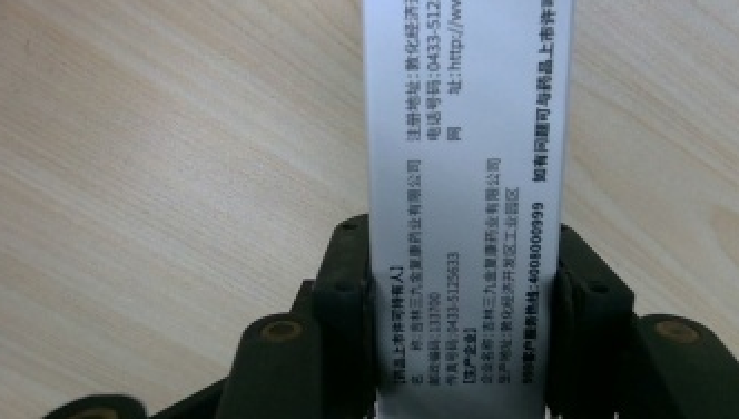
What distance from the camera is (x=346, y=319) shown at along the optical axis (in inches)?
2.90

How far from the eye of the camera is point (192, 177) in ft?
0.552

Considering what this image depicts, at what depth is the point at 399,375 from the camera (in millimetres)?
82

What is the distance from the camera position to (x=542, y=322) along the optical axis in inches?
3.04

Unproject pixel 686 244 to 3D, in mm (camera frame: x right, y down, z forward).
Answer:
(114, 12, 165)

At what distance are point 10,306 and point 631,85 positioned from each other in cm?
23.1

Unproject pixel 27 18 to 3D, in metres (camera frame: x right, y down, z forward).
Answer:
(-0.105, -0.058, 0.158)

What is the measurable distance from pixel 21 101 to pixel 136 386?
10.9cm

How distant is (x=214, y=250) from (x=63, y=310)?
62mm

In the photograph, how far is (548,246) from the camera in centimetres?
7.4

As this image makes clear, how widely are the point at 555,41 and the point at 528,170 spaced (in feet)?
0.061

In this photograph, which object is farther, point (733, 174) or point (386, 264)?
point (733, 174)

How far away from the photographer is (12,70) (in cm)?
16.2

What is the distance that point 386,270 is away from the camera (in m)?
0.077

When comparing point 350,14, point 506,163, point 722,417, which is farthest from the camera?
point 350,14

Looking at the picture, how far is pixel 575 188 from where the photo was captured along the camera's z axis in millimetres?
162

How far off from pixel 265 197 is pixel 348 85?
47 mm

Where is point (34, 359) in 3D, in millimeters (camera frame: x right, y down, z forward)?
(-126, 57, 190)

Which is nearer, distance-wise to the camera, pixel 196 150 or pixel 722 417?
pixel 722 417

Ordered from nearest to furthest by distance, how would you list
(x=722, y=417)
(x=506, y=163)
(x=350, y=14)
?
(x=722, y=417), (x=506, y=163), (x=350, y=14)

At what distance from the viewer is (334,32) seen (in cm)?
15.4

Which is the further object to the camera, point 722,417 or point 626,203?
point 626,203
